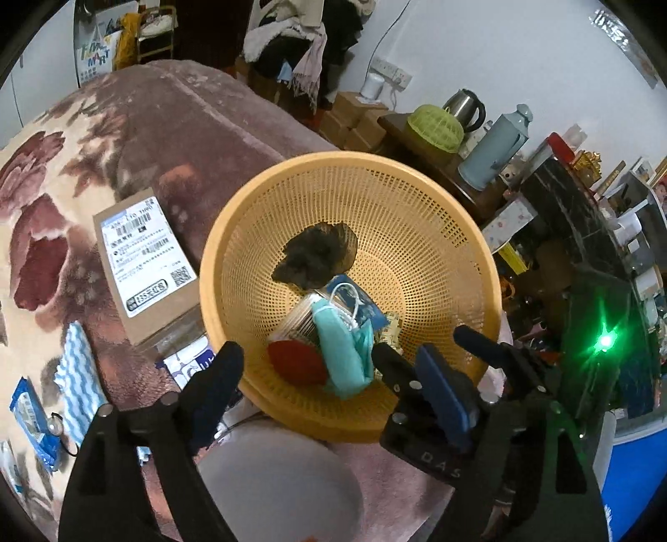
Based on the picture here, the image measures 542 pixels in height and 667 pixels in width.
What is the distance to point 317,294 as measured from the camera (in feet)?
0.882

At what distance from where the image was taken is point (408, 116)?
35.82 inches

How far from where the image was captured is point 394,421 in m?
0.097

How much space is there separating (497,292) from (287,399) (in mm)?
215

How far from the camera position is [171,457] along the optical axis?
0.162 ft

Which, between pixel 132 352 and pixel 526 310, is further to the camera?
pixel 526 310

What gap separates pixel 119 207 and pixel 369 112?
4.169ft

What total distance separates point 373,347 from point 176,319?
0.522 feet

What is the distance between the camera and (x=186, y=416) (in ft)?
0.226

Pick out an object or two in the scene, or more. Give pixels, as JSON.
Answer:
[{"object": "striped cloth", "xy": [79, 383]}, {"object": "floral blanket", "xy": [42, 175]}]

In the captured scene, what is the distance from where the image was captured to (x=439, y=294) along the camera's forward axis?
0.952ft

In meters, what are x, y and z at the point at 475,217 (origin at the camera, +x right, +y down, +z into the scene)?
(0.495, -0.214, 0.780)

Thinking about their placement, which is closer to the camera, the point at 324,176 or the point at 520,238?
the point at 324,176

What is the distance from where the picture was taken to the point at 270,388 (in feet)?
0.560

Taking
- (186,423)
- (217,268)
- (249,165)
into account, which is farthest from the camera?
(249,165)

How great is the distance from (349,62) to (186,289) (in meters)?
1.655

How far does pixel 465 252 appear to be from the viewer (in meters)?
0.257

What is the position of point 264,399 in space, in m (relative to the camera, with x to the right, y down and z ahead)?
(-0.046, 0.082, 0.157)
